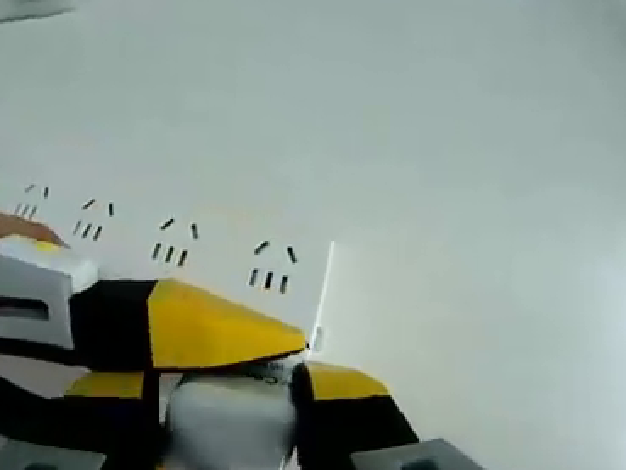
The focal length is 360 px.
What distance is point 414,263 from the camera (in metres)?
0.189

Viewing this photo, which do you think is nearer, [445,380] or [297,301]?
[297,301]

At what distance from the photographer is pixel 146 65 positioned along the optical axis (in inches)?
8.11

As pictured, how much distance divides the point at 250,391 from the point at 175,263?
8.6 cm

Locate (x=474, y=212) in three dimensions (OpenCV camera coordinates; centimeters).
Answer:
(9.8, -1.1, 20.0)

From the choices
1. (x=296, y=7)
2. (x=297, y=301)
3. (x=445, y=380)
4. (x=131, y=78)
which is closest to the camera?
(x=297, y=301)

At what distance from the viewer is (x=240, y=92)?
0.674 feet

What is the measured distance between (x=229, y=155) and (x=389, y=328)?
0.420ft

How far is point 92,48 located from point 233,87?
12.6 cm

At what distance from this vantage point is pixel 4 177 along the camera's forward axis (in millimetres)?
176

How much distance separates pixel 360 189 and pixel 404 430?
0.460 feet

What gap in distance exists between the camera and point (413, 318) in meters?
0.182

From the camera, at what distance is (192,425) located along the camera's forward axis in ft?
0.244

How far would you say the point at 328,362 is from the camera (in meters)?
0.173

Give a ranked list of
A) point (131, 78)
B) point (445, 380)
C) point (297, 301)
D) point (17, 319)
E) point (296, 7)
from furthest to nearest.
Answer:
point (296, 7) > point (131, 78) > point (445, 380) > point (297, 301) > point (17, 319)

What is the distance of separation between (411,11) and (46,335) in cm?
30.5

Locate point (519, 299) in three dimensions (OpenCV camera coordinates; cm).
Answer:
(12.8, 4.0, 19.0)

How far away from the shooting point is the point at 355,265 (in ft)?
0.610

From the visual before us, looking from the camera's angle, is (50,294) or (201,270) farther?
(201,270)

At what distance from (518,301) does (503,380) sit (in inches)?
1.85

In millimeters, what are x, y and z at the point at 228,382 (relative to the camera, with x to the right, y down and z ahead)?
(-21, 40, 89)

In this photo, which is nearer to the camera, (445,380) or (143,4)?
(445,380)

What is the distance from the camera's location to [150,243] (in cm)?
15.3
